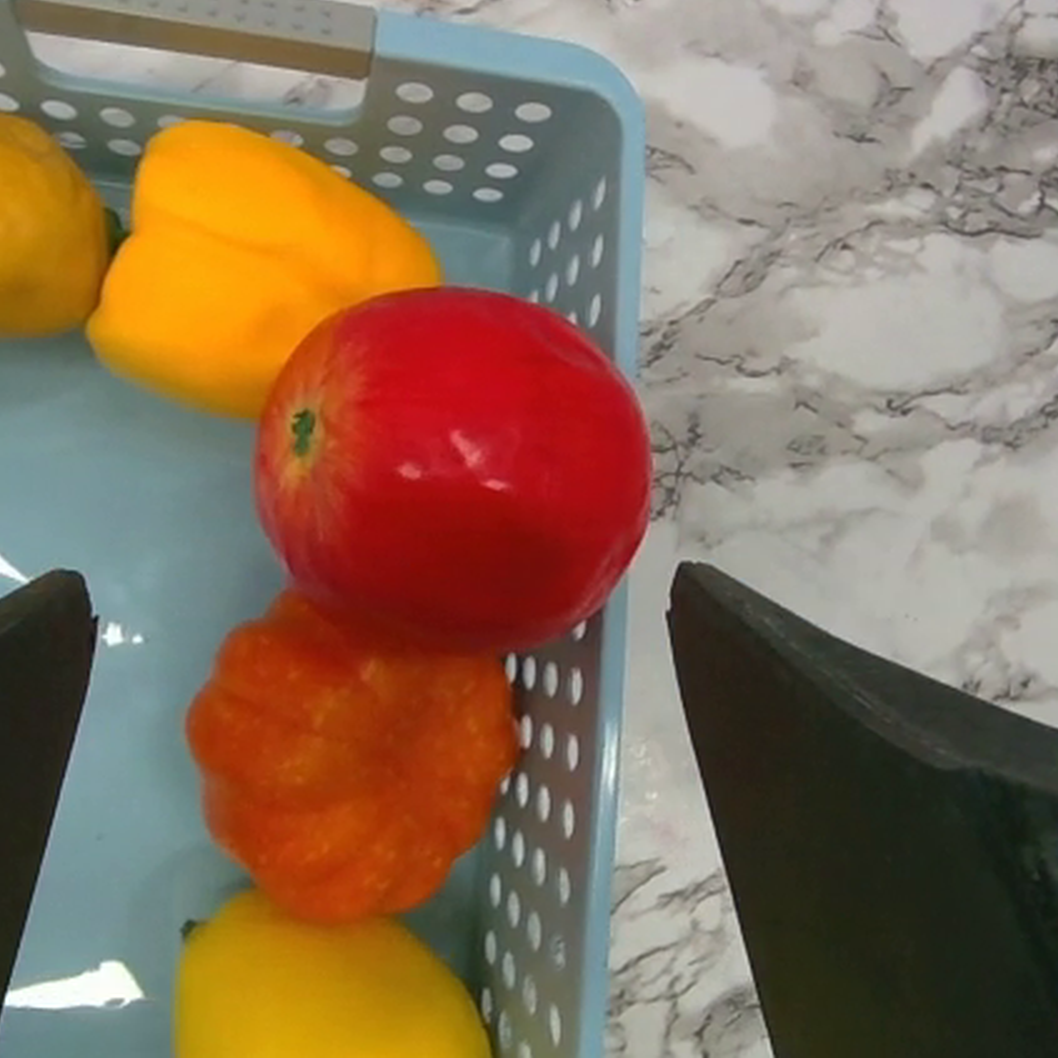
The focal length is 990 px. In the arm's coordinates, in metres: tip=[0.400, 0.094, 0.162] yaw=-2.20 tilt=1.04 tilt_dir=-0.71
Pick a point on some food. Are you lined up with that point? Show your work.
Food: pixel (251, 243)
Going straight down, the gripper lands at: (359, 599)
Offset right in the image: about -0.022 m
Offset up in the image: about 0.082 m
Image right, in the arm's axes = (cos(yaw), sin(yaw)) = (cos(-2.20), sin(-2.20)) = (-0.589, -0.808)
Image up, in the arm's axes = (-sin(yaw), cos(yaw)) = (0.808, -0.589)
Move = offset right * image right + offset up * image up = -0.022 * (-0.589, -0.808) + 0.082 * (0.808, -0.589) = (0.079, -0.031) m
New position = tip + move = (0.400, 0.094) + (0.079, -0.031) = (0.479, 0.063) m
Distance to move = sqrt(0.079^2 + (-0.031)^2) = 0.085 m
Lined up (within 0.02 m)? 0.085 >= 0.02, so no
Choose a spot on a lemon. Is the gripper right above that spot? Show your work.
Lemon: pixel (273, 984)
Going straight down, the gripper lands at: (359, 599)
Offset right in the image: about -0.016 m
Offset up in the image: about -0.086 m
Image right, in the arm's axes = (cos(yaw), sin(yaw)) = (cos(-2.20), sin(-2.20)) = (-0.589, -0.808)
Image up, in the arm's axes = (-sin(yaw), cos(yaw)) = (0.808, -0.589)
Move = offset right * image right + offset up * image up = -0.016 * (-0.589, -0.808) + (-0.086) * (0.808, -0.589) = (-0.060, 0.064) m
New position = tip + move = (0.400, 0.094) + (-0.060, 0.064) = (0.340, 0.158) m
Distance to move = sqrt((-0.060)^2 + 0.064^2) = 0.088 m
Lined up (within 0.02 m)? 0.088 >= 0.02, so no
